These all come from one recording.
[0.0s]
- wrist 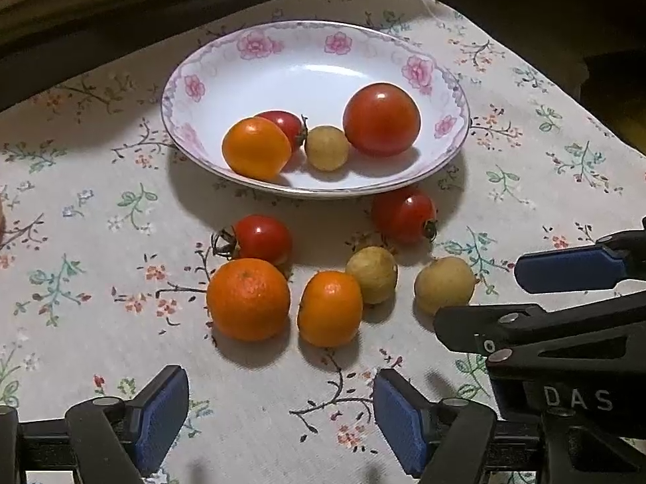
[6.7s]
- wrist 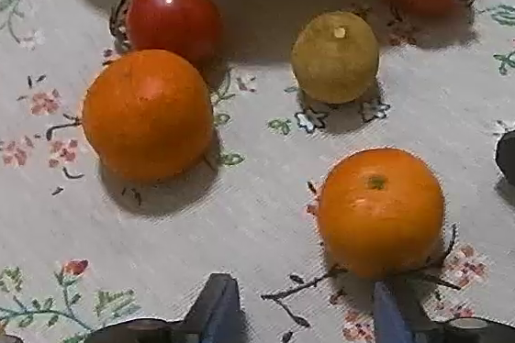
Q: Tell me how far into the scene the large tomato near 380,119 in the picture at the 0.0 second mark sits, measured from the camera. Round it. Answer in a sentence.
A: That's 26 cm.
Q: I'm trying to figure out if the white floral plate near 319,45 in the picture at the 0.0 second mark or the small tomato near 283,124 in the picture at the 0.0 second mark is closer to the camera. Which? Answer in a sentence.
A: The small tomato is in front.
